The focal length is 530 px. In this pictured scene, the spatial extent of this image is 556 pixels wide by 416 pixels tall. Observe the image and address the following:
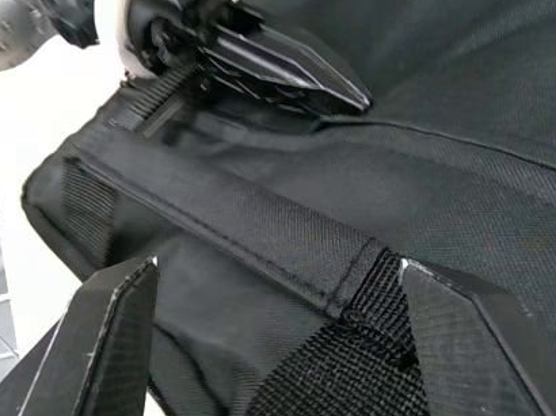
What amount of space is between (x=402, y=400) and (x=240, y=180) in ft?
0.277

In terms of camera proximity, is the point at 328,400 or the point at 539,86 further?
the point at 539,86

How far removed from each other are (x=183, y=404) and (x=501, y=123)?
0.383ft

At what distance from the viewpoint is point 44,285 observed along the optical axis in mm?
290

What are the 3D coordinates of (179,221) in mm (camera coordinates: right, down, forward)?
(-31, 4, 167)

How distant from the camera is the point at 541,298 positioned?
0.113 metres

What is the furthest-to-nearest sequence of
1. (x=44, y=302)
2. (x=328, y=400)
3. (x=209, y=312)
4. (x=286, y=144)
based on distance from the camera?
(x=44, y=302) → (x=286, y=144) → (x=209, y=312) → (x=328, y=400)

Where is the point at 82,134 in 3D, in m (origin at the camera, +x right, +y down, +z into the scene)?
(-0.102, -0.038, 0.270)

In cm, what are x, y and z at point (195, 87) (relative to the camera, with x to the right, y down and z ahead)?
(-3.7, -5.4, 23.7)

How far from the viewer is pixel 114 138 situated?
207 mm

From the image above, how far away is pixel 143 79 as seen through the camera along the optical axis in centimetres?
24.5

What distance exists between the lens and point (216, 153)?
0.703 ft

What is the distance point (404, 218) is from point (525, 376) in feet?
0.262

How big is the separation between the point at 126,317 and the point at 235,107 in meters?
0.167

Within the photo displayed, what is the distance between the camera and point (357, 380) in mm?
115

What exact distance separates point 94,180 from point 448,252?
14.5 cm

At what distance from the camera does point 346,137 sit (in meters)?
0.186

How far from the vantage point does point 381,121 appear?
181 mm

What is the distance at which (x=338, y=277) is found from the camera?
126mm

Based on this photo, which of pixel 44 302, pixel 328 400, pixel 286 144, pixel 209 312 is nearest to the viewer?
pixel 328 400

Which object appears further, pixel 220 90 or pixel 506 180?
pixel 220 90

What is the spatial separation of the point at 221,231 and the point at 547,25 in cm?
12.7

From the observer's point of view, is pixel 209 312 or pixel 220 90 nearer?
pixel 209 312
